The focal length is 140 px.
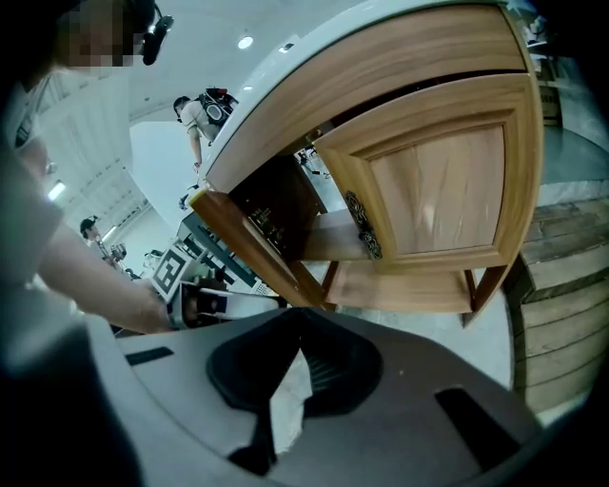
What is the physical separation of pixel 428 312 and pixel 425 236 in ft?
1.185

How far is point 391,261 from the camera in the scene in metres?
0.250

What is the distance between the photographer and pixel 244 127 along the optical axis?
0.175 meters

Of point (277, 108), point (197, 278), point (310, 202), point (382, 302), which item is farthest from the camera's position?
point (310, 202)

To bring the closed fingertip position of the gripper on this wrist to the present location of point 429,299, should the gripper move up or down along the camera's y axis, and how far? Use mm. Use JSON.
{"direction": "down", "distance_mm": 144}

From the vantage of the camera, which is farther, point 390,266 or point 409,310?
point 409,310

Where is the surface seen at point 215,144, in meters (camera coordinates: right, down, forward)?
(-0.166, -0.181, 0.216)

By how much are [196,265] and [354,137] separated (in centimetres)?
26.1

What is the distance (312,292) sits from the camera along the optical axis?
1.858 feet

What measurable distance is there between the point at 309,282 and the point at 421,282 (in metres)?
0.419

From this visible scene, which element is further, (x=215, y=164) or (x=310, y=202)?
(x=310, y=202)

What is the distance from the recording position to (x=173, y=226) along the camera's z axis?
2275 mm

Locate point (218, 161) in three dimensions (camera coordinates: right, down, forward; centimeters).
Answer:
(-17.3, -16.0, 24.5)

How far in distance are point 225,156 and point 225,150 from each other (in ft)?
0.040

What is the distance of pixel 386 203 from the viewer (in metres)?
0.183

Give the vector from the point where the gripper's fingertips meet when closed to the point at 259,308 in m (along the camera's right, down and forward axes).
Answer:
(-0.045, 0.027, 0.049)

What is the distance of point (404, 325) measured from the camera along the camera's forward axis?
0.458 m

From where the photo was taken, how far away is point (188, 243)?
1.152 meters

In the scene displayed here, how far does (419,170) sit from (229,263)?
1.009 m

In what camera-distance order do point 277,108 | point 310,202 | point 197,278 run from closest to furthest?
point 277,108, point 197,278, point 310,202

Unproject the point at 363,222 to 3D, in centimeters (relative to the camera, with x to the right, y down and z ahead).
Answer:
(9.2, -2.8, 21.4)

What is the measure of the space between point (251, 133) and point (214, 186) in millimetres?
199

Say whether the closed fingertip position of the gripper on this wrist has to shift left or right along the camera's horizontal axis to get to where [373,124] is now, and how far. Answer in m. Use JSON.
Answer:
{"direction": "right", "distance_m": 0.079}

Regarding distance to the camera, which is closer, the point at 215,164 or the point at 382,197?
the point at 382,197

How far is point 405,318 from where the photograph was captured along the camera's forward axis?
475 mm

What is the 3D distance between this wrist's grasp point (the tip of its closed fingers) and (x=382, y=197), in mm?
175

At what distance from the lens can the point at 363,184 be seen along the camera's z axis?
17.4cm
